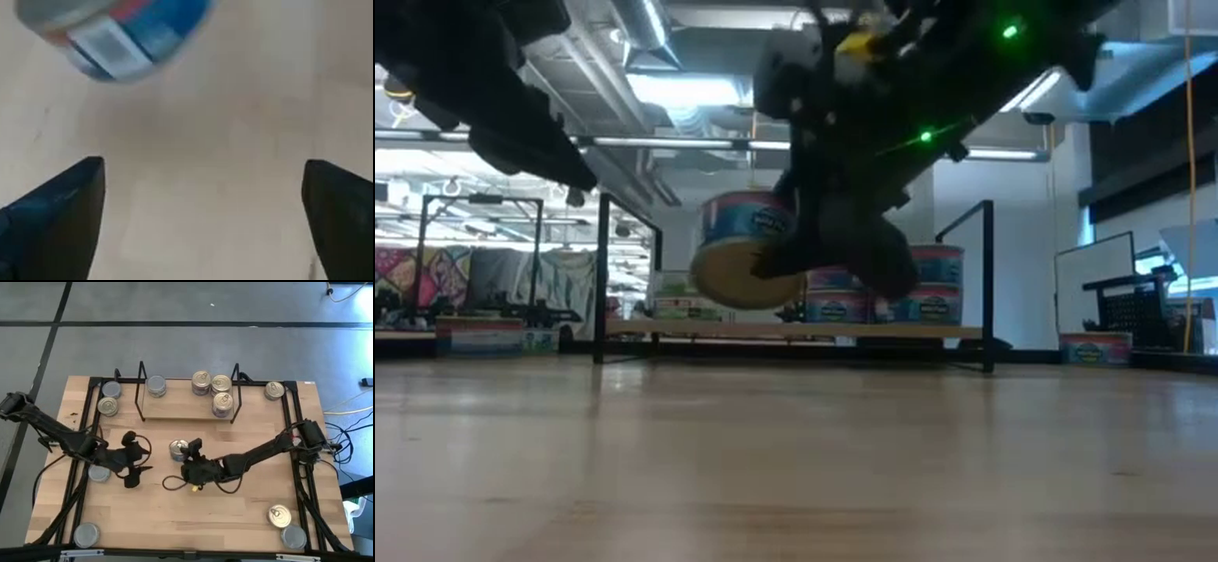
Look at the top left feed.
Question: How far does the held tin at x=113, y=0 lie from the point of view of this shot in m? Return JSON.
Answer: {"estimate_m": 0.158}

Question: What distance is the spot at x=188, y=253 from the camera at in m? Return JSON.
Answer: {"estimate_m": 0.233}

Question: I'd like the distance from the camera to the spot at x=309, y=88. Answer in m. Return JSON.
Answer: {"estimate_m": 0.284}

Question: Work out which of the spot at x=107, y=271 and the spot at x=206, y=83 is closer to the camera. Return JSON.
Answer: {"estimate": "spot at x=107, y=271"}

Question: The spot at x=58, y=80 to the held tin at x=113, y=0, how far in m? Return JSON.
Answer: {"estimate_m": 0.133}

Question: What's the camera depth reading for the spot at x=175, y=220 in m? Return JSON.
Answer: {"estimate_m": 0.240}

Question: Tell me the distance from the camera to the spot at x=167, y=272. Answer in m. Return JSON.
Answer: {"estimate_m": 0.228}

